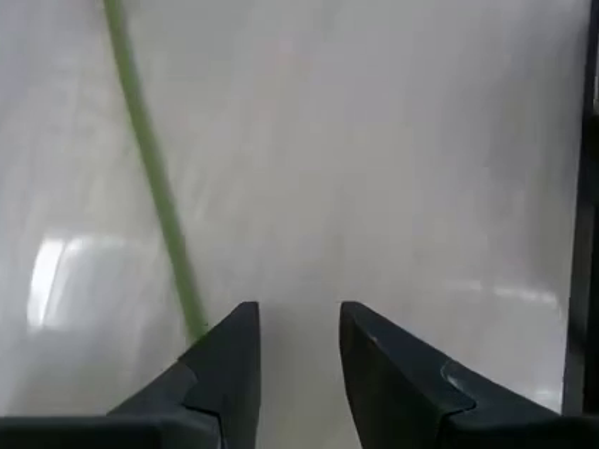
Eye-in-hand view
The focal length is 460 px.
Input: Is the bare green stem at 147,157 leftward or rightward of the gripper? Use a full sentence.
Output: The bare green stem at 147,157 is positioned to the gripper's left.
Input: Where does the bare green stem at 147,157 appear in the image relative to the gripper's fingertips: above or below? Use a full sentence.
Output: The bare green stem at 147,157 appears above the gripper's fingertips in the image.
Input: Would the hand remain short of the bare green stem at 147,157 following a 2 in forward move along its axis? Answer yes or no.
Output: No.
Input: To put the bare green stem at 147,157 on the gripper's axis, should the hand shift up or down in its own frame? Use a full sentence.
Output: In the gripper frame, pointing straight at the bare green stem at 147,157 requires the gripper to move up.
